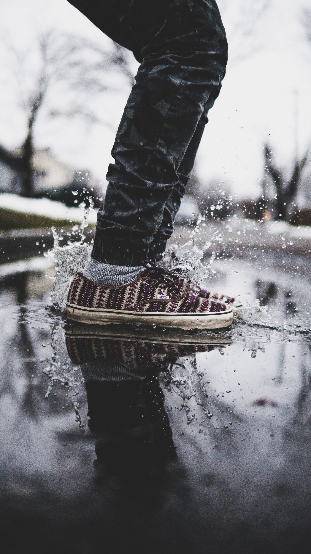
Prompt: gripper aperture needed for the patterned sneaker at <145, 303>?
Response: 3.9in

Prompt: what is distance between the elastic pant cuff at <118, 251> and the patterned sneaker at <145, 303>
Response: 4.0in

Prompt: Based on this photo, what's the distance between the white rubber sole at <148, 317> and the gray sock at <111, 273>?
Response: 3.9in

